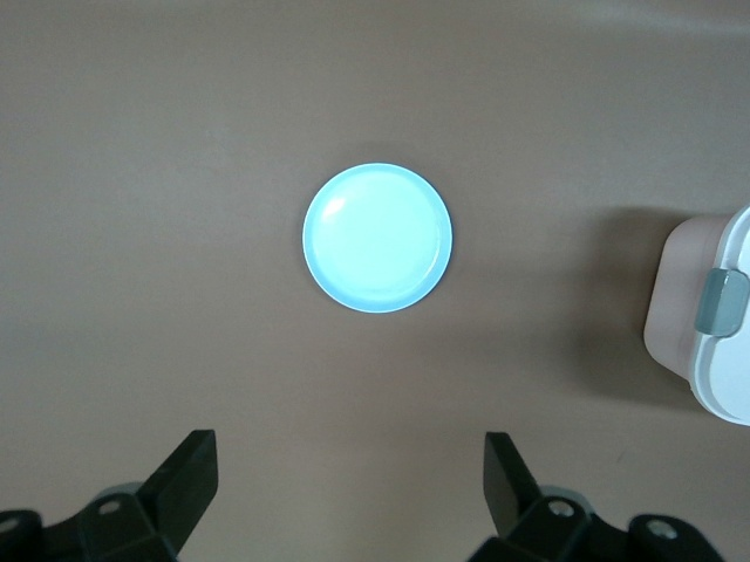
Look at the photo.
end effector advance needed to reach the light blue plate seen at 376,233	42.3 centimetres.
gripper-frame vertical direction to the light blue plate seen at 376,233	Up.
